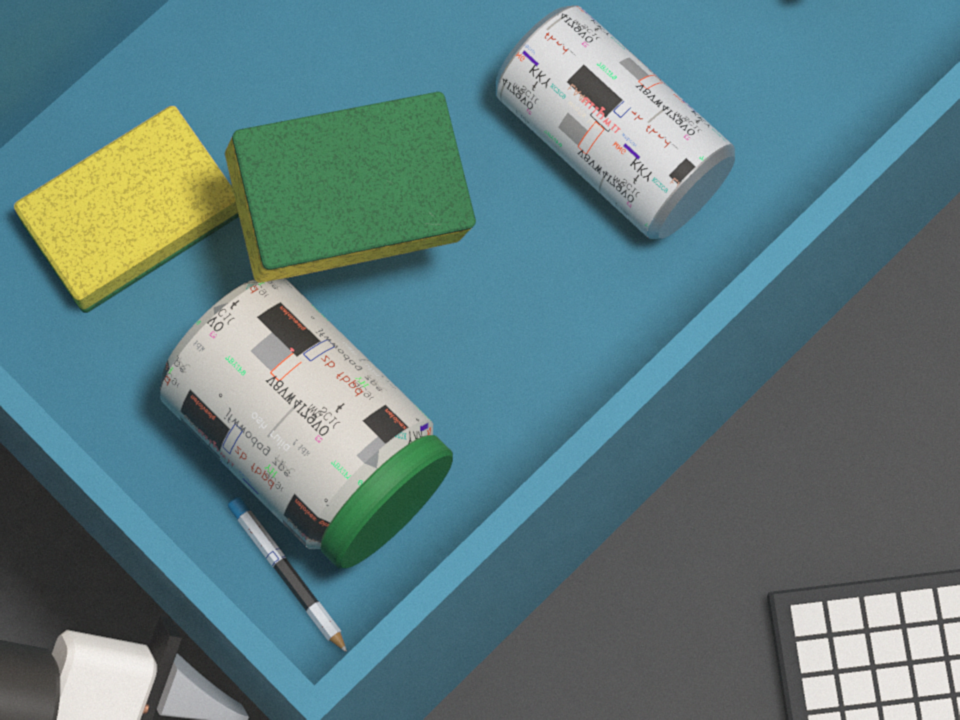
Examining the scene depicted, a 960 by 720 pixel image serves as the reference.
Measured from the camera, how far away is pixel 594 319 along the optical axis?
139.0 cm

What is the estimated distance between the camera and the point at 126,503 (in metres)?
1.139

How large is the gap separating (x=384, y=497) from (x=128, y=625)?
0.554 ft

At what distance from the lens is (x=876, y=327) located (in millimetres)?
1390

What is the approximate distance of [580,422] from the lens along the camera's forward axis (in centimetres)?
137.3

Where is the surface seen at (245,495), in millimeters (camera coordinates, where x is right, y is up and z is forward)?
(-123, -71, 1363)

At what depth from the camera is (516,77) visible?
1374mm

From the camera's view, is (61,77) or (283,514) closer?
(283,514)

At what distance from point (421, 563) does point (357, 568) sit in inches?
1.32

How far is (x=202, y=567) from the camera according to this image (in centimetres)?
135.2

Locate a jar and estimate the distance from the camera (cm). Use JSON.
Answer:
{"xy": [305, 421], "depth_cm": 128.2}

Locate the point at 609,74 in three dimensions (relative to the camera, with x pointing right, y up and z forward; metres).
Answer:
(0.068, 0.150, 1.361)

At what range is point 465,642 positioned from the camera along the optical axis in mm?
1254

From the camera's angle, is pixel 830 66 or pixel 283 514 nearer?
pixel 283 514

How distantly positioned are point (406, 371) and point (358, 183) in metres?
0.130

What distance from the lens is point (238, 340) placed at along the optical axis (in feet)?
4.246

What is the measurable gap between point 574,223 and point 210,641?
0.324m

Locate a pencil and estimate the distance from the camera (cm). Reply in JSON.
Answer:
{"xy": [286, 572], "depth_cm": 134.3}
